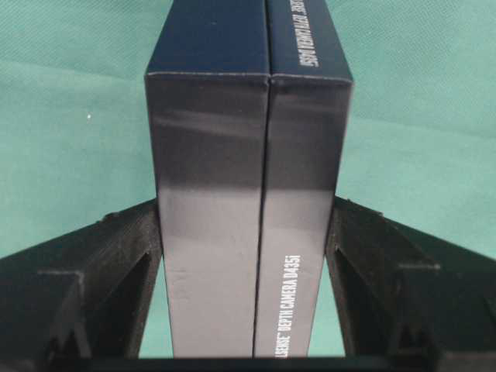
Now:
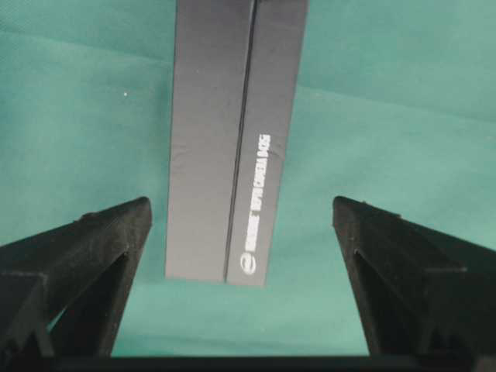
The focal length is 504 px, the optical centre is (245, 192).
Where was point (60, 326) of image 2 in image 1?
on the gripper
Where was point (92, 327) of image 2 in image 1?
on the gripper
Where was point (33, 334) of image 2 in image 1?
on the gripper
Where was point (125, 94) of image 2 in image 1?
[88, 116]
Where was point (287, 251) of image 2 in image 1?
hidden
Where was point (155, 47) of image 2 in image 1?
[118, 66]
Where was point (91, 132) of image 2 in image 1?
[53, 159]
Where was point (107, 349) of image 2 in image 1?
on the gripper
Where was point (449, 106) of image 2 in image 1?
[450, 123]
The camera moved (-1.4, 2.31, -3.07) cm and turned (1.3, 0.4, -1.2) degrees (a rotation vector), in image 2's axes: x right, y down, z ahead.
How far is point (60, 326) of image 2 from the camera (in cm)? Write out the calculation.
Same point in image 1: it moves with the camera, so can't triangulate
Depth ≈ 12.1 cm
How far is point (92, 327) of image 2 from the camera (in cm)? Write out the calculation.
Same point in image 1: it moves with the camera, so can't triangulate
Depth ≈ 12.0 cm
